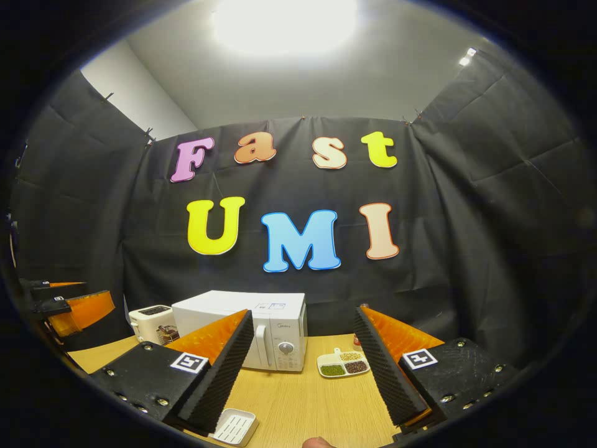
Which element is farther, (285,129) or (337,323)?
(285,129)

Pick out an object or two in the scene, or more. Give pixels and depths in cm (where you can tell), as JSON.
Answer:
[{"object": "white microwave oven", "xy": [259, 325], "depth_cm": 46.9}, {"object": "wooden table", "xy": [304, 399]}, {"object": "small white slotted tray", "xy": [234, 427]}]

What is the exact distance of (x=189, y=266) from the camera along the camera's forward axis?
0.885m

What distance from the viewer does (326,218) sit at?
91.0cm

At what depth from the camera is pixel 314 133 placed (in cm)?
104.5

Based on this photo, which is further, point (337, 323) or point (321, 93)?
point (321, 93)

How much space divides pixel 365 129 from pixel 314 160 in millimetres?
429

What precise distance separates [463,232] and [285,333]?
84.9 cm

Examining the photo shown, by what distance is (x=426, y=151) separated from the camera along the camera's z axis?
0.895m

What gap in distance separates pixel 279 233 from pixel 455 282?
2.889 feet

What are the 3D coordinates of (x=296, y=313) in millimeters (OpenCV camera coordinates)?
(-5, 277, 493)

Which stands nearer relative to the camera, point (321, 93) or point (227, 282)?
point (227, 282)

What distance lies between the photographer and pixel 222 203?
950 mm

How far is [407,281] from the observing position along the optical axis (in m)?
0.793

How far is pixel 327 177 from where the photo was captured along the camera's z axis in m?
0.960

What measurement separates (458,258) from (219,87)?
9.574 ft

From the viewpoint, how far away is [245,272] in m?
0.869

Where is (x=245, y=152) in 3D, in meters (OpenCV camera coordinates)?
(-0.297, -0.452, 1.023)
